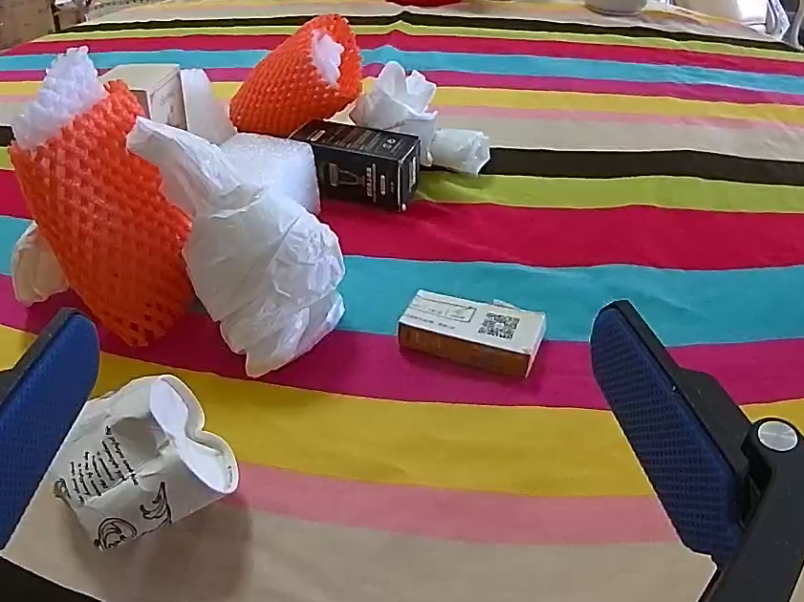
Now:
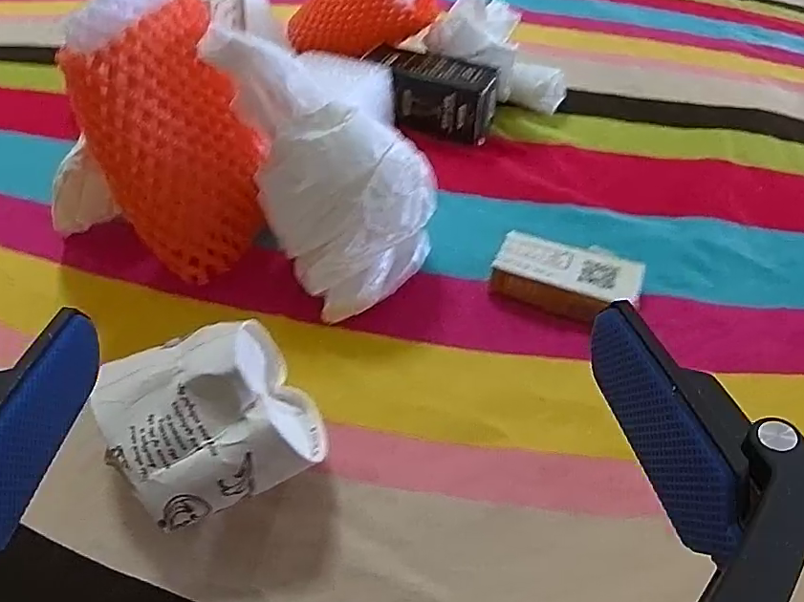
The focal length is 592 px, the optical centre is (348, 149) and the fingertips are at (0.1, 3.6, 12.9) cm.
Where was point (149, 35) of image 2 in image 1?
[82, 132]
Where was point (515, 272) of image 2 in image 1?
[420, 328]
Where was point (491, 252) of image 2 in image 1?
[400, 310]
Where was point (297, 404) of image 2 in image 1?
[215, 447]
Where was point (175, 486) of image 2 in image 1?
[106, 511]
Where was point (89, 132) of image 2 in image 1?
[37, 216]
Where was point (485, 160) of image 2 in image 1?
[406, 223]
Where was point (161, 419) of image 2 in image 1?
[93, 455]
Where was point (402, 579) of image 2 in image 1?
[308, 598]
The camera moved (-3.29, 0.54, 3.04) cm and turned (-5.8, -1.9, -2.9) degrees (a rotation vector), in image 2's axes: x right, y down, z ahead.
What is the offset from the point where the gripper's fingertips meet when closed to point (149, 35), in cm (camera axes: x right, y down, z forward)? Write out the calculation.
Match in image 1: (82, 132)
Lens distortion: too large to triangulate
Depth by eye ≈ 22.3 cm
Right of the camera ≈ -7.9 cm
Down from the camera ≈ -4.5 cm
Offset = (right, down, depth) - fingertips = (-7.9, -4.5, 22.3) - (0.1, 3.6, 12.9) = (-8.0, -8.1, 9.4) cm
Is that point where the fingertips would close? no
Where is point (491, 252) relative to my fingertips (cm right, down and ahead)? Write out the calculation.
Match in image 1: (400, 310)
Lens distortion: small
Without the rotation = (400, 310) rotated by (5.8, 1.9, 2.9) degrees = (412, 250)
Shift in x = 412 - 491 = -79 px
Pixels from centre = 412 - 348 = 64 px
Depth = (focal length × move right - pixels from centre × move ahead) / shift = (592 × (-3.29) - 64 × 3.04) / (-79) = (-1947.68 - 194.56) / (-79) = -2142.24 / (-79) = 27.1 cm
Right of the camera ≈ 6.8 cm
Down from the camera ≈ 4.9 cm
Offset = (right, down, depth) - fingertips = (6.8, 4.9, 27.1) - (0.1, 3.6, 12.9) = (6.7, 1.3, 14.2) cm
Is that point where the fingertips would close? no
